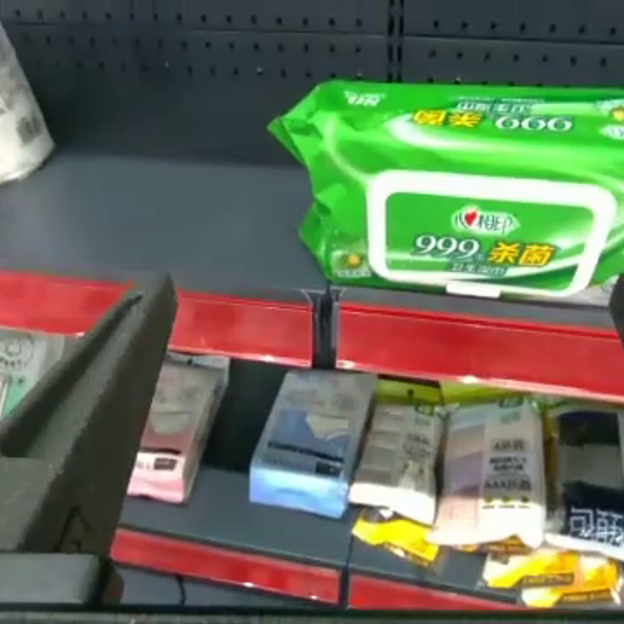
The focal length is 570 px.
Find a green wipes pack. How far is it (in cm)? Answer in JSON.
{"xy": [505, 191], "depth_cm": 23.9}
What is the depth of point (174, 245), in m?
0.36
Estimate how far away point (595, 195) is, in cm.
23.5
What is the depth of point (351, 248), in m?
0.29
